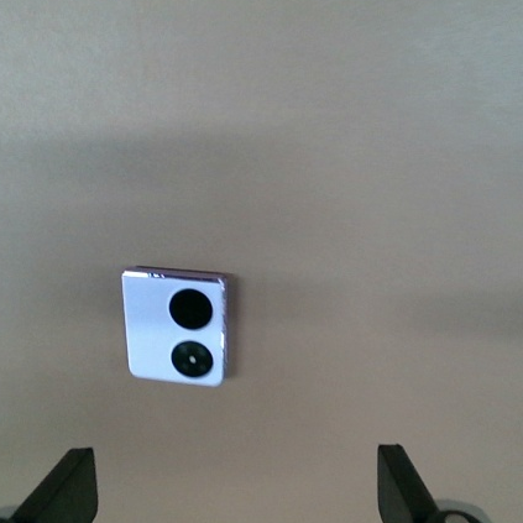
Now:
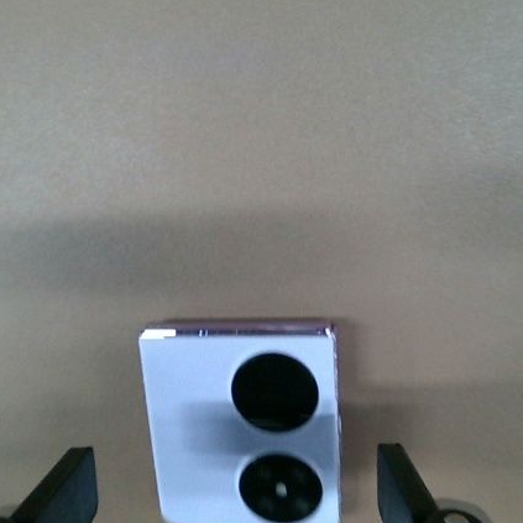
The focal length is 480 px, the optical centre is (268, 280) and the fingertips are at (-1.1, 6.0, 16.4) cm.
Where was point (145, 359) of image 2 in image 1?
[125, 287]
